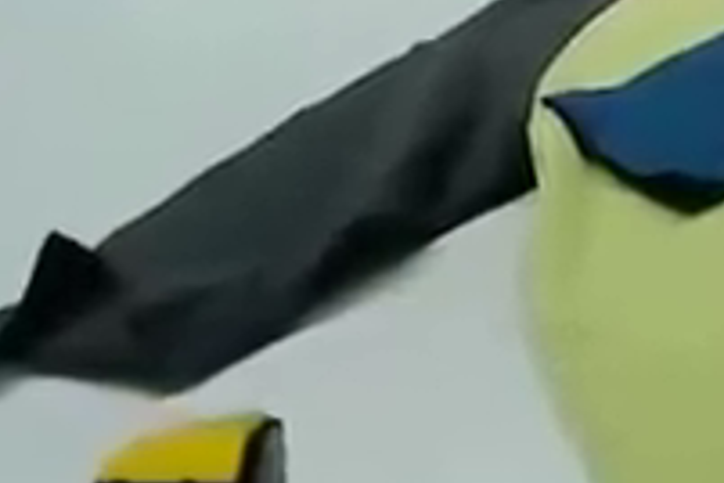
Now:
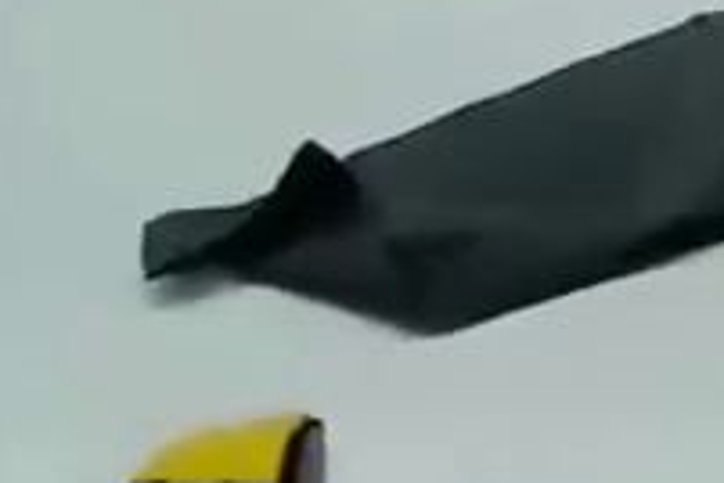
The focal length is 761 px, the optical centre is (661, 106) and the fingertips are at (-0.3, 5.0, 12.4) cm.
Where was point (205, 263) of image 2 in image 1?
out of view
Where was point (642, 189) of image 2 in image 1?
[334, 225]
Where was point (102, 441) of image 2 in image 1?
out of view
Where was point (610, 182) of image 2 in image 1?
[311, 223]
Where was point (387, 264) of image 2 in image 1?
[130, 338]
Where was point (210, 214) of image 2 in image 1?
out of view
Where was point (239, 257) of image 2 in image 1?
[17, 352]
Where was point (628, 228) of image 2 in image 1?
[321, 266]
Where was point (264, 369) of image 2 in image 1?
[42, 451]
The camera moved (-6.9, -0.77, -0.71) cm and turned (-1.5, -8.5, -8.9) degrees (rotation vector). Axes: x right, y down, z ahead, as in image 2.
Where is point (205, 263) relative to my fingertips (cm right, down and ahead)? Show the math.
Same point in image 1: out of view, so can't triangulate
Depth by eye ≈ 24.4 cm
Right of the camera ≈ -17.1 cm
Down from the camera ≈ 5.9 cm
From the fingertips = (right, down, depth) − fingertips = (-17.1, 5.9, 24.4) − (-0.3, 5.0, 12.4) = (-16.8, 0.9, 12.0) cm
Would the fingertips close on that exact spot? no
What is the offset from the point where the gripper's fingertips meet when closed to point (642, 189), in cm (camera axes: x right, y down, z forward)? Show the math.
Same point in image 1: (334, 225)
Lens distortion: too large to triangulate
Depth by eye ≈ 28.9 cm
Right of the camera = (x − centre x) × depth ÷ focal length = (642 − 661) × 28.9 ÷ 761 = -0.7 cm
Down from the camera = (y − centre y) × depth ÷ focal length = (189 − 106) × 28.9 ÷ 761 = 3.2 cm
From the fingertips = (right, down, depth) − fingertips = (-0.7, 3.2, 28.9) − (-0.3, 5.0, 12.4) = (-0.4, -1.8, 16.5) cm
Would the fingertips close on that exact spot? no
